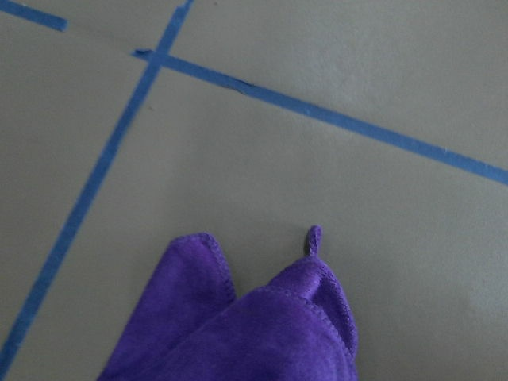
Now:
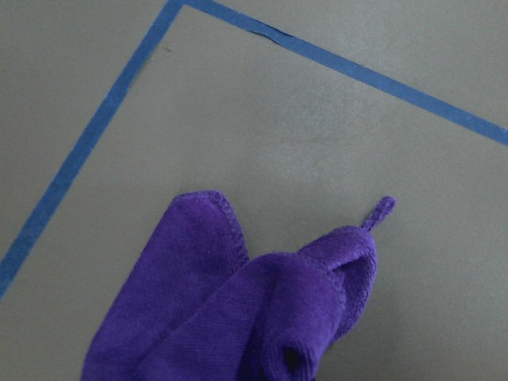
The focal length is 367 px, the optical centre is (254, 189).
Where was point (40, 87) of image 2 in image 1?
[45, 150]
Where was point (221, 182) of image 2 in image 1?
[202, 218]
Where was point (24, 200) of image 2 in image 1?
[40, 248]
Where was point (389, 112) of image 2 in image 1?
[343, 144]
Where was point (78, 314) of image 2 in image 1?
[92, 340]
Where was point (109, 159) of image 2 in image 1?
[107, 206]
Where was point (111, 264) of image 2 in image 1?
[115, 296]
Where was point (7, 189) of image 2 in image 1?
[25, 239]
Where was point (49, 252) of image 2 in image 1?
[64, 290]
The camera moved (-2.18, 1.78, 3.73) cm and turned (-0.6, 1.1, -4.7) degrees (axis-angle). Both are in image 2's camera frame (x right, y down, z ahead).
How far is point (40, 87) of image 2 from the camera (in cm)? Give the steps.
Same point in image 1: (45, 150)
Lens distortion: small
Corrected for the turn = (45, 150) rotated by (0.6, -1.1, 4.7) degrees = (39, 128)
Parallax in y = 128 - 87 = 41 px
Pixels from centre = 128 - 189 = -61 px
Depth = (focal length × move down - pixels from centre × move ahead) / parallax = (367 × 1.78 - (-61) × 3.73) / 41 = (653.26 - (-227.53)) / 41 = 880.79 / 41 = 21.5 cm
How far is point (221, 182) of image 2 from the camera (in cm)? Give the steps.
Same point in image 1: (202, 218)
Lens distortion: small
Corrected for the turn = (202, 218) rotated by (0.6, -1.1, 4.7) degrees = (193, 210)
Parallax in x = 193 - 221 = -28 px
Pixels from centre = 193 - 254 = -61 px
Depth = (focal length × move right - pixels from centre × move ahead) / parallax = (367 × (-2.18) - (-61) × 3.73) / (-28) = (-800.06 - (-227.53)) / (-28) = -572.53 / (-28) = 20.4 cm
